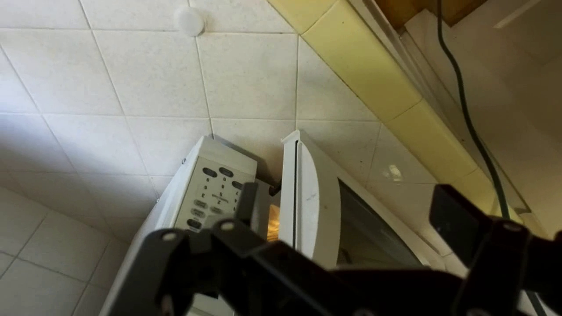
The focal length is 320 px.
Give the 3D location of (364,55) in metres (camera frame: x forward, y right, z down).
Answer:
(0.340, 0.086, -0.110)

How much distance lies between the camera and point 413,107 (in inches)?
15.03

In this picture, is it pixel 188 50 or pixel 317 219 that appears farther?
pixel 188 50

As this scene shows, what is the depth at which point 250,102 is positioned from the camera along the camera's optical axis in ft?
1.27

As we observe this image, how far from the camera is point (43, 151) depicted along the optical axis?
17.68 inches

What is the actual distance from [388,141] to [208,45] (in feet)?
0.82

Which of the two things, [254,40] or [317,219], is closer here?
[317,219]

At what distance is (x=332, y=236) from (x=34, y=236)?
497 mm

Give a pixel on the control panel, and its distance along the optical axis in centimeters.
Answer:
(215, 188), 37.8 centimeters

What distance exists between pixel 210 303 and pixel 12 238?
15.99 inches

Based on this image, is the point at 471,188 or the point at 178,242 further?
the point at 471,188

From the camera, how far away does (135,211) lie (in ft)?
1.76

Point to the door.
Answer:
[324,206]

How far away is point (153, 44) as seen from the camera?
13.44 inches

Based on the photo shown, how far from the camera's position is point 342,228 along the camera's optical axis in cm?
54.4

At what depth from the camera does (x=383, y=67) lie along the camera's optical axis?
349 mm

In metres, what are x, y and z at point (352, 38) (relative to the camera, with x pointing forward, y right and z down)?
(0.329, 0.070, -0.123)

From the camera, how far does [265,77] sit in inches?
14.30

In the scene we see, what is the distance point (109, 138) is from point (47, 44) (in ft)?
0.42
